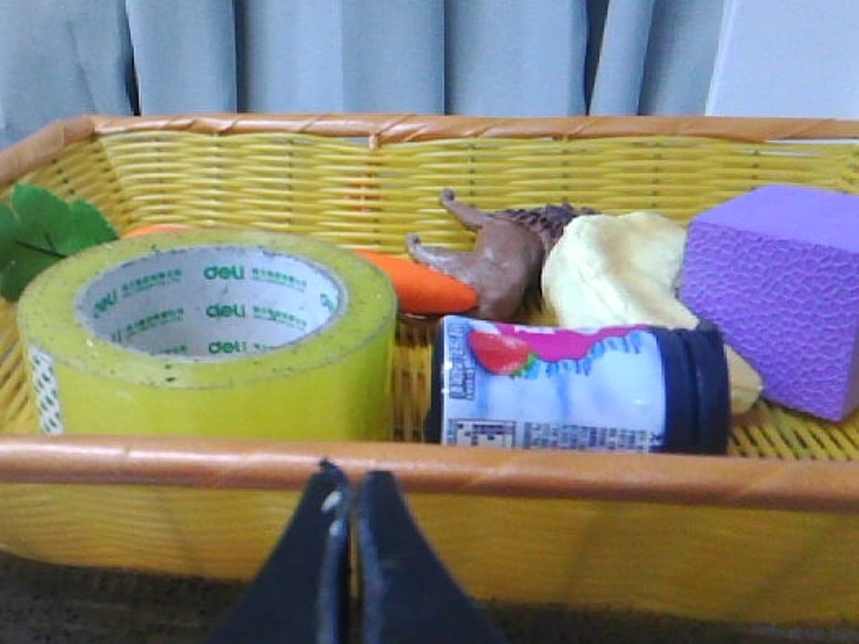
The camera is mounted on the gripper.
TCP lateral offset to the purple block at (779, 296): 14.4 cm to the right
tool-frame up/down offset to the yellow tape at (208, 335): 3.9 cm down
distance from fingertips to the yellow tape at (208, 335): 18.1 cm
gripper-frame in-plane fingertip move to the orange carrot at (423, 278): 3.1 cm to the right, 2.8 cm down
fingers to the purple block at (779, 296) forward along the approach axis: 15.0 cm
